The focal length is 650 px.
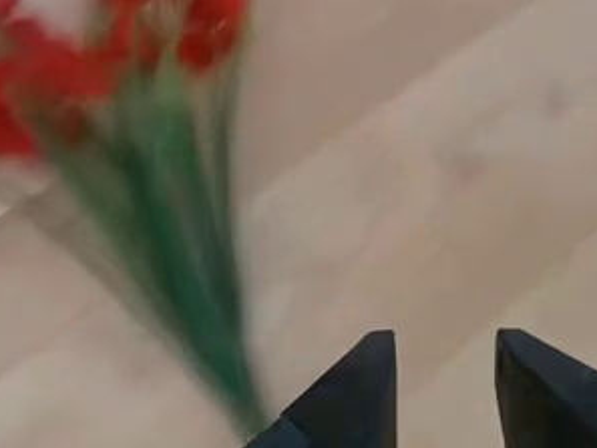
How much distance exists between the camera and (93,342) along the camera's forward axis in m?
0.232

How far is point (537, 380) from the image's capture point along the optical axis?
0.260ft

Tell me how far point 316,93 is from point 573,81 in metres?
0.111

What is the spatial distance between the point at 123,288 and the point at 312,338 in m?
0.069

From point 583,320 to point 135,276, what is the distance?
0.554 ft

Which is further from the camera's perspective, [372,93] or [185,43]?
[372,93]

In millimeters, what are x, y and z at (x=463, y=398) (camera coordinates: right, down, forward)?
(60, 64, 231)

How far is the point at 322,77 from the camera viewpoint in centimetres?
26.5

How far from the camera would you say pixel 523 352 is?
8.9 cm

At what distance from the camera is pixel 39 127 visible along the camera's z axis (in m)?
0.239

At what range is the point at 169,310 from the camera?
0.234 m

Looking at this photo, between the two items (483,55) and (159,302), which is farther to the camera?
(483,55)

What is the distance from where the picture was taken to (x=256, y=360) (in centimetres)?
23.2

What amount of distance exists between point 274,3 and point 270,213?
0.297 feet

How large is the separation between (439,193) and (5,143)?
15.9 cm

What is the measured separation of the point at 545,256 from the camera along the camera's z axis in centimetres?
24.8

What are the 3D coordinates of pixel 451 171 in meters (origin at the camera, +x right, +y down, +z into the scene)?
(0.061, -0.021, 0.256)

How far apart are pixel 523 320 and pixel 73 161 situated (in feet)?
0.577

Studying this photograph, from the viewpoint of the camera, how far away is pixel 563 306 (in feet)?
0.795

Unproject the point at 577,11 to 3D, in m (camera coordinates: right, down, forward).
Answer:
(0.125, -0.095, 0.281)

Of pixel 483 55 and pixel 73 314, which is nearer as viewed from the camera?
pixel 73 314
